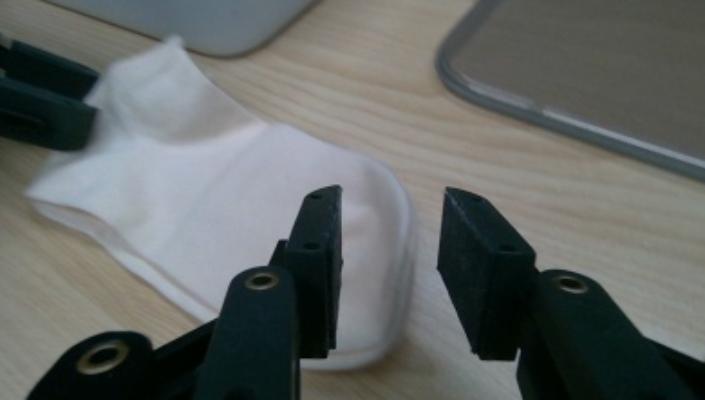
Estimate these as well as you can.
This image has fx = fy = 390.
Pick the farther one: the point at column 387, row 371 or the point at column 346, row 107.
I'd go with the point at column 346, row 107.
Which is further off, the point at column 349, row 232 or the point at column 602, row 42?
The point at column 602, row 42, it's more distant.
need distance the point at column 602, row 42 to the point at column 349, row 232
Use centimeters.
About 17.8 cm.
Could you tell me how far apart the point at column 526, row 29 and the point at column 346, row 107 really are (centimeters)?
That's roughly 11.7 cm.
What's the camera's distance to the point at column 526, row 29 (centimeters)?
I'd say 22.3 cm.
Camera distance of the point at column 264, row 219 (centimeters)?
Roughly 15.8 cm.
Find the depth of the point at column 167, row 241. Use centimeters.
Around 16.0 cm.
